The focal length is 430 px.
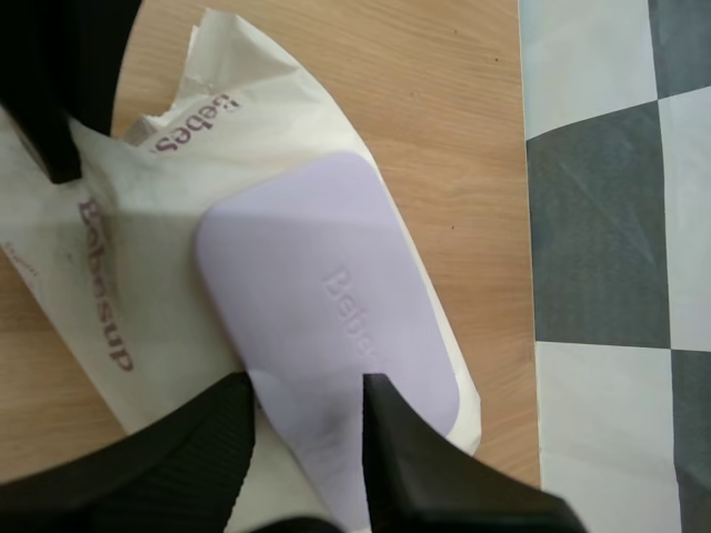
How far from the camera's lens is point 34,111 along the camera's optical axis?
9.4 cm

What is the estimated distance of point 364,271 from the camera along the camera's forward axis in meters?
0.135

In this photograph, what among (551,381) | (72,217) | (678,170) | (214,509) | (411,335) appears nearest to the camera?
(214,509)

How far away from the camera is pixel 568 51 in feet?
1.007

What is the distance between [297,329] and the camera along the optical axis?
0.114 meters

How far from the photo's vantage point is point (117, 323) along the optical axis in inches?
4.40

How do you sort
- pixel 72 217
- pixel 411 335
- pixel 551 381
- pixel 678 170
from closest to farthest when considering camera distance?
pixel 72 217 < pixel 411 335 < pixel 678 170 < pixel 551 381

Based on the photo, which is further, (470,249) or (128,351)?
(470,249)

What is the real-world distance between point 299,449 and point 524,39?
0.348 m

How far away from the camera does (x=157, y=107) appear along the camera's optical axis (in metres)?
0.183

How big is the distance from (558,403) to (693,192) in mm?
161

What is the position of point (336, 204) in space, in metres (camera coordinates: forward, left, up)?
(0.126, 0.006, 0.019)

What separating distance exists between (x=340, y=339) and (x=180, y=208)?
5.4cm

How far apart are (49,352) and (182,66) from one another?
0.428ft

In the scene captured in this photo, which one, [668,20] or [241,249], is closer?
[241,249]

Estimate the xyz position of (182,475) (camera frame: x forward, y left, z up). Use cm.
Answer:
(7.4, 3.0, -3.5)

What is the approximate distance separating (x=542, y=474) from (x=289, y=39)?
13.01 inches

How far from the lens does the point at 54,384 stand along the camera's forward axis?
0.156 metres

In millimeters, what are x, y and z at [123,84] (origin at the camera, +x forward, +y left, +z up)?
(176, 96, 77)

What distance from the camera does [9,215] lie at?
4.65 inches

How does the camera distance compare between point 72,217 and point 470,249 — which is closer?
point 72,217

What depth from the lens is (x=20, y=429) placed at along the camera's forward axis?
0.149 m

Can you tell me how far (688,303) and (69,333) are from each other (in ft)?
0.995
